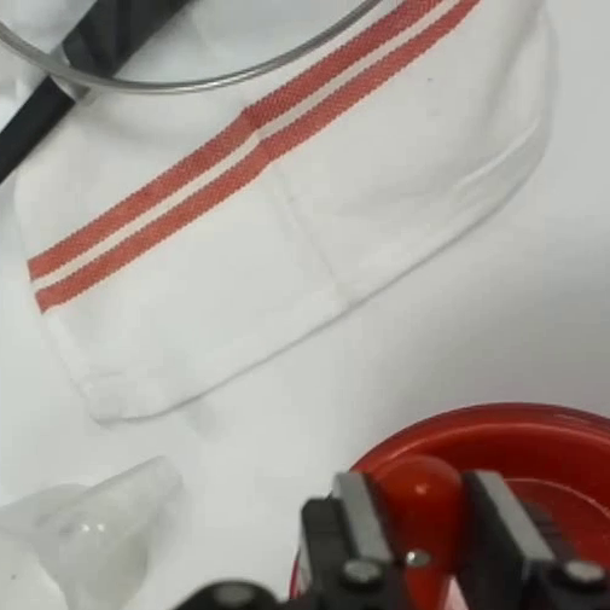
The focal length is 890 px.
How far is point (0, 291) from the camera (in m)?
0.442
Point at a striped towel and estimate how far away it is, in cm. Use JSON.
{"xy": [233, 207], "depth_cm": 38.2}
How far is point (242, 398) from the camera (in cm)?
40.8
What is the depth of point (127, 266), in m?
0.407
